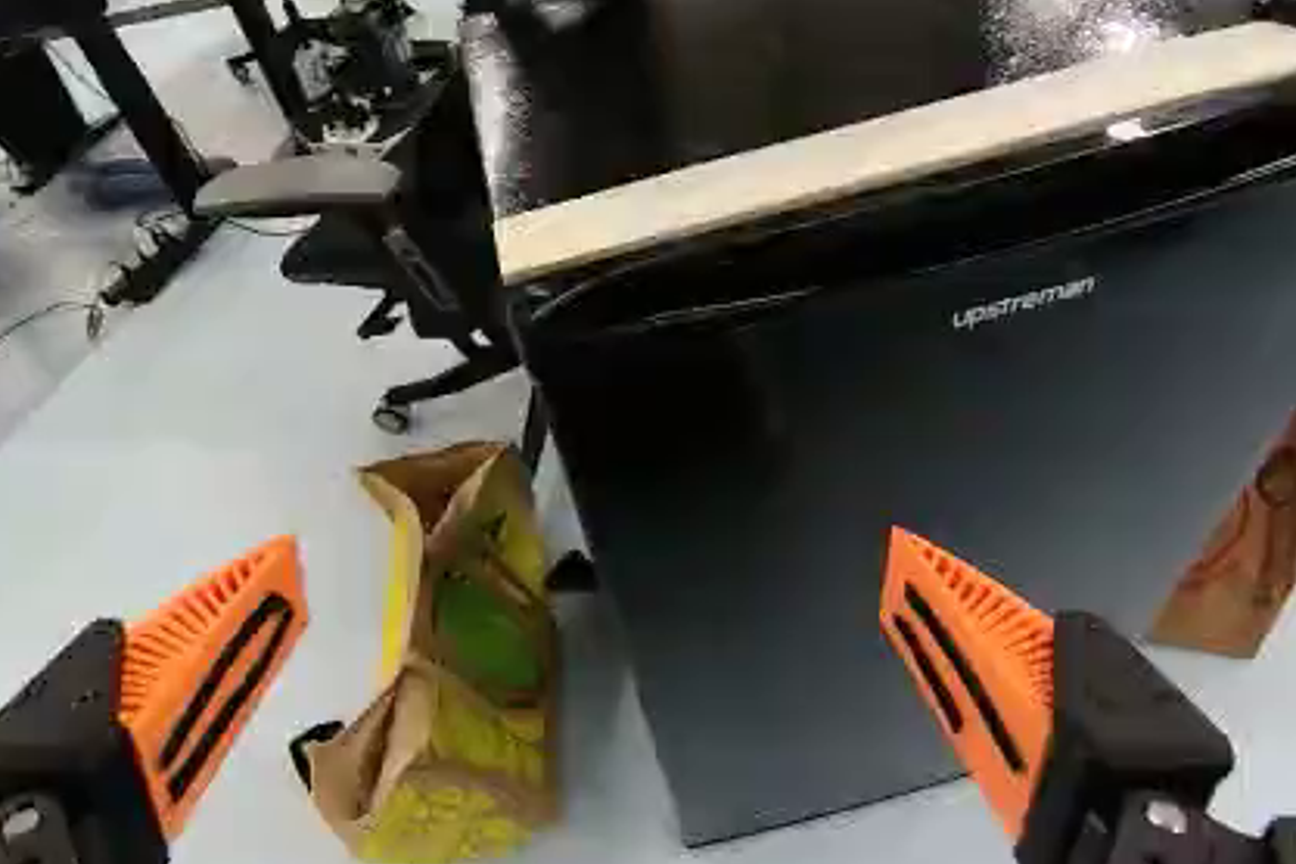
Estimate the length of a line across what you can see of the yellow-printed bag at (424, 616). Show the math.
True span ≈ 45.7 cm
Opposite edges: (424, 455), (424, 862)
Span in the image = 862 − 455 = 407 px
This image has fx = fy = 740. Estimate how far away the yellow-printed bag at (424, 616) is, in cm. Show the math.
Depth = focal length × true span / span in the image = 740 × 45.7 / 407 = 83.1 cm
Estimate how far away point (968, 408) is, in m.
0.393
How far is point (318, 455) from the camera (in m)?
1.439
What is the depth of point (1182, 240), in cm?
34.0
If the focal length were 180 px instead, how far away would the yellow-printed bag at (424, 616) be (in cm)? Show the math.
Depth = focal length × true span / span in the image = 180 × 45.7 / 407 = 20.2 cm
